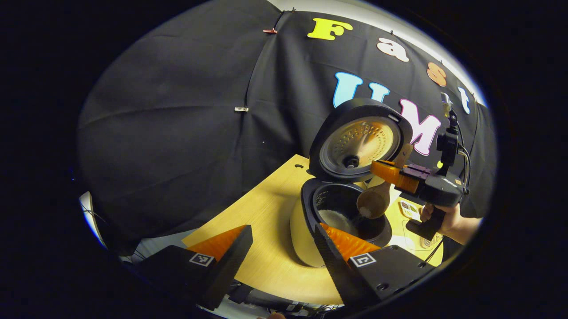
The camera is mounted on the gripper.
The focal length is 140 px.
Q1. In this image, which is closer: the point at (195, 103) or the point at (300, 157)?
A1. The point at (195, 103).

Q2. How much farther from the camera is the point at (233, 68) than the point at (173, 131), in inches?
A2. 4.5in.

Q3. What's the depth to the point at (317, 176), in inches?
A3. 14.2in.

Q4. Find the depth of the point at (337, 77). In inches, please.
A4. 25.4in.

Q5. What's the distance from my viewpoint to the point at (345, 249), in inches?
A5. 3.3in.

Q6. What's the 3D distance the point at (337, 77) to the point at (317, 176), in inches?
A6. 27.8in.

Q7. Quick check: how far is the point at (345, 249) from the point at (233, 68), in inches?
A7. 34.2in.

